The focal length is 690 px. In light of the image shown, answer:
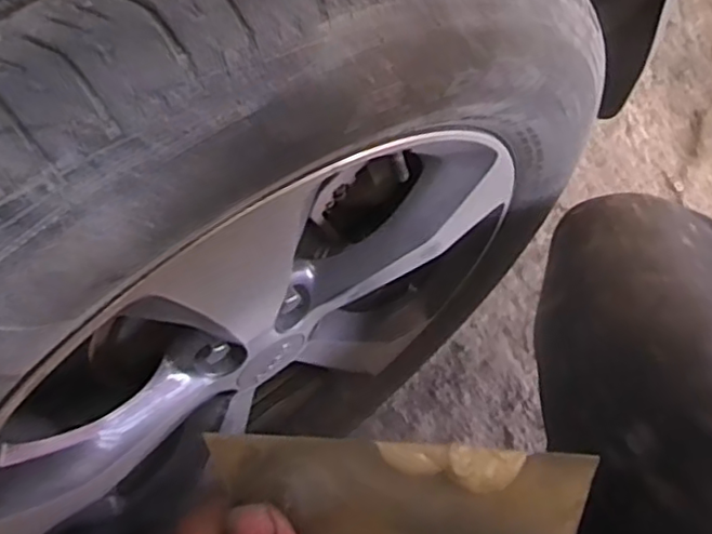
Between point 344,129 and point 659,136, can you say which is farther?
point 659,136

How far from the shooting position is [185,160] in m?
0.262

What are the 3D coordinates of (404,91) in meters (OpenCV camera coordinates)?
(0.022, -0.081, 0.315)

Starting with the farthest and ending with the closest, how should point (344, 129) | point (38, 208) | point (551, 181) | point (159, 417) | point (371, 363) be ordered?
point (371, 363)
point (551, 181)
point (159, 417)
point (344, 129)
point (38, 208)

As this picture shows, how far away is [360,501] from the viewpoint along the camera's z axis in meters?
0.272

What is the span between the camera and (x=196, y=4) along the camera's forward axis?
251 mm

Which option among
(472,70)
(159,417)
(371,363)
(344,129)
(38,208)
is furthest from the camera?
(371,363)

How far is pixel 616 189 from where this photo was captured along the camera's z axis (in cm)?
100.7

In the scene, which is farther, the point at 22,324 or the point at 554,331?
the point at 554,331

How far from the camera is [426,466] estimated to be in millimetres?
258

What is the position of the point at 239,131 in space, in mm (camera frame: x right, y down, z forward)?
(-44, -52, 269)

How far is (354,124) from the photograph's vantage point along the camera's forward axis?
1.015ft

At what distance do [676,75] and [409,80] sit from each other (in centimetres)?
94.8

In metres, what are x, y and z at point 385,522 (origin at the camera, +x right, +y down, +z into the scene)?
(0.012, 0.103, 0.277)

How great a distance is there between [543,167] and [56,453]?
0.411 meters

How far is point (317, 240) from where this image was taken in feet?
1.933

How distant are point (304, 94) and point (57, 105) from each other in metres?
0.089

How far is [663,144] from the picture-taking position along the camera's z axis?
1037 millimetres

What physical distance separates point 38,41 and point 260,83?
0.244 ft

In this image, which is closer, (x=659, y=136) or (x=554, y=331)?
(x=554, y=331)

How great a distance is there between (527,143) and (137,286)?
0.309 metres

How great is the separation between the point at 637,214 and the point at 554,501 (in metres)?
0.389

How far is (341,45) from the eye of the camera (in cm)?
27.8
